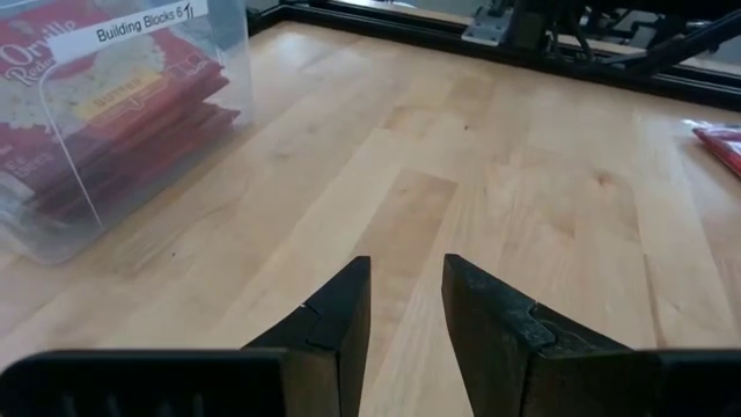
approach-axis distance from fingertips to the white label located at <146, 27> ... 15.3 cm
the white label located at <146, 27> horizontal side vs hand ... left
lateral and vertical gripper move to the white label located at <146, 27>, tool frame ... left 14.9 cm and up 8.4 cm
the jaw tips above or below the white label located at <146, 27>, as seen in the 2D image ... below
